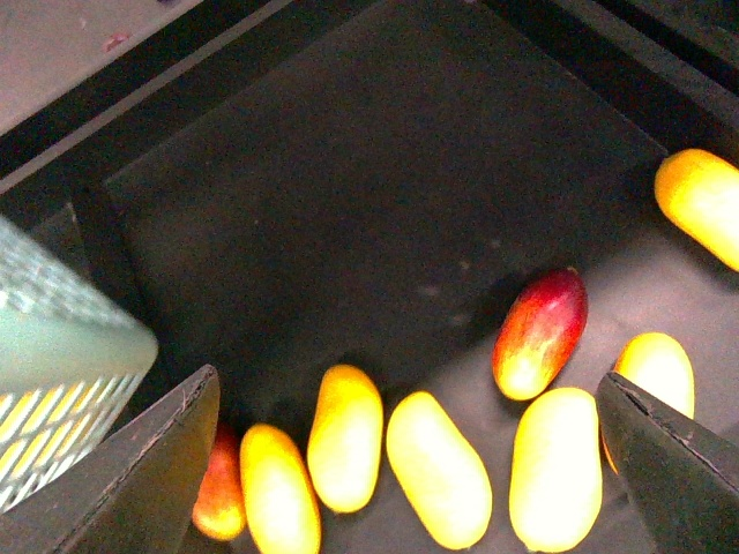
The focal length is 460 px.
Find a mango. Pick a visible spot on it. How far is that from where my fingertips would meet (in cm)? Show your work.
Where the fingertips would meet: at (405, 385), depth ≈ 10.0 cm
Mango: at (540, 331), depth ≈ 36.5 cm
Ahead = object depth - fingertip depth = 36.5 - 10.0 = 26.5 cm
Right of the fingertips ≈ 12.8 cm
Down from the fingertips ≈ 1.7 cm
Total distance = √(ahead² + right² + down²) = √(26.5² + 12.8² + 1.7²) = 29.5 cm
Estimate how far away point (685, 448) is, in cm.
7.6
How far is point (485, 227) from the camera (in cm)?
48.0
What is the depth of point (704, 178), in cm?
37.6
